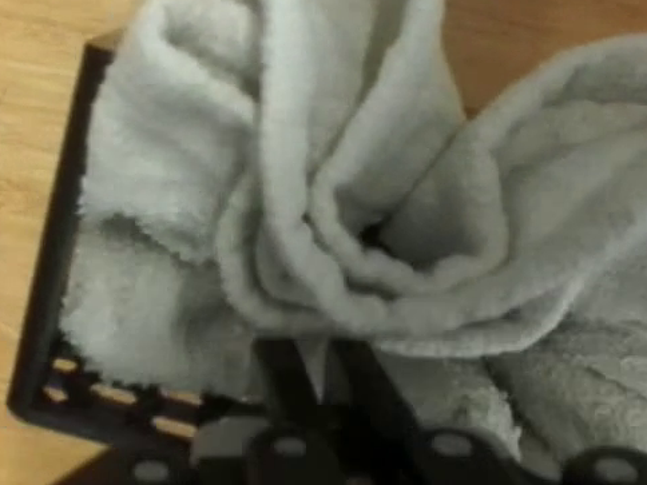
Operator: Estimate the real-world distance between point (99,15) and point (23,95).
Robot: 3.5 cm
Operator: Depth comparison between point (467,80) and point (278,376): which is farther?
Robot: Point (467,80)
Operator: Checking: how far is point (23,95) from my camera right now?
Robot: 30.4 cm
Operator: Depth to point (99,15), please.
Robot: 30.1 cm
